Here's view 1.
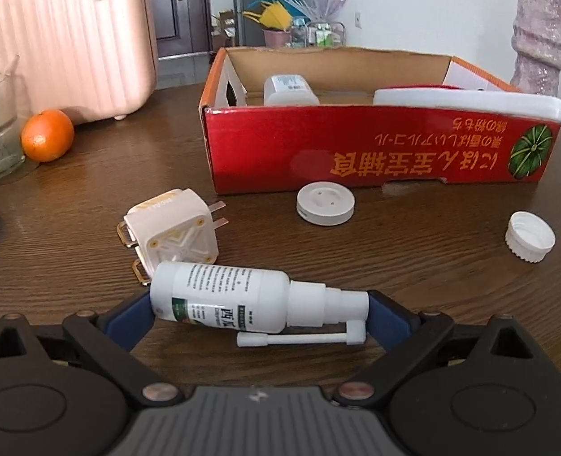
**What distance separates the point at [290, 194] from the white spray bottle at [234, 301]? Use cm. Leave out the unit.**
13.2

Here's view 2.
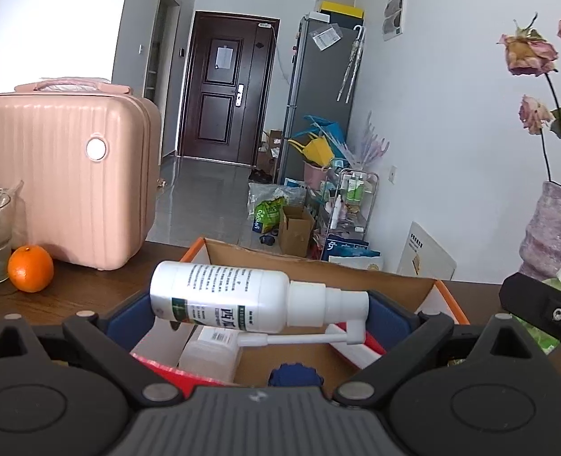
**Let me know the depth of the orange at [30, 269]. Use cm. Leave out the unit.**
31.9

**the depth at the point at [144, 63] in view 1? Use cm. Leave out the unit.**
33.8

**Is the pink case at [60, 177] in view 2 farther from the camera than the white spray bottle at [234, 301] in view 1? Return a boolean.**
true

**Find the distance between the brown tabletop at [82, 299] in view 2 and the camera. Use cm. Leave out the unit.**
35.5

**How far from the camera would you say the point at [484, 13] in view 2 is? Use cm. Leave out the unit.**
90.6

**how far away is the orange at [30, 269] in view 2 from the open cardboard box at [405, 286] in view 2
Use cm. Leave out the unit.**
47.9

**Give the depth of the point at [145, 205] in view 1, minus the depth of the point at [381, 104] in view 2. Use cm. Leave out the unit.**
-189.2

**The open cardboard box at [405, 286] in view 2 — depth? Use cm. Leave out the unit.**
42.7

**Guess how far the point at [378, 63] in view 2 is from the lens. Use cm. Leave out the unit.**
216.2

